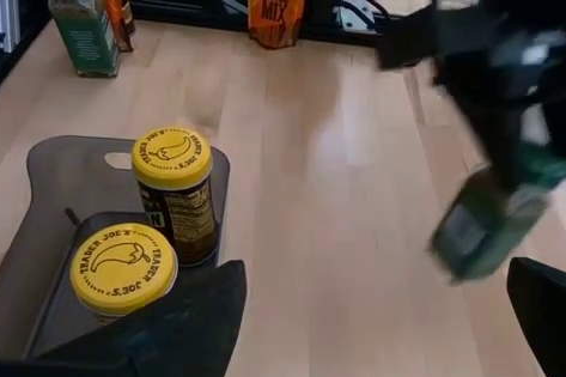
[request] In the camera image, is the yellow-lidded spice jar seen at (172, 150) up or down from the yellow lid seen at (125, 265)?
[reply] up
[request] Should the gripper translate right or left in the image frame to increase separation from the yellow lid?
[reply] right
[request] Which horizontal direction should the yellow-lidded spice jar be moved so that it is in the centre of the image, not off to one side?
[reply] right
